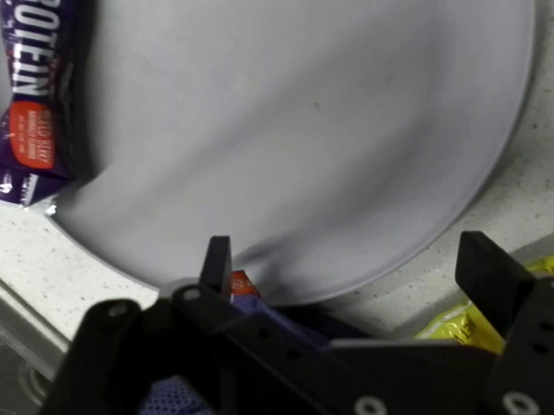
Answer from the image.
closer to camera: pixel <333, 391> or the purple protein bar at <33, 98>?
pixel <333, 391>
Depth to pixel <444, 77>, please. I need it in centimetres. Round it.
20 centimetres
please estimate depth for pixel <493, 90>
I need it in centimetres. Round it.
19 centimetres
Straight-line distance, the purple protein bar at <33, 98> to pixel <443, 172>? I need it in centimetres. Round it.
20 centimetres
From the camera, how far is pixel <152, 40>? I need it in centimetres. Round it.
21 centimetres
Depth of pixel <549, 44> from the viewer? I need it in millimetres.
195 millimetres
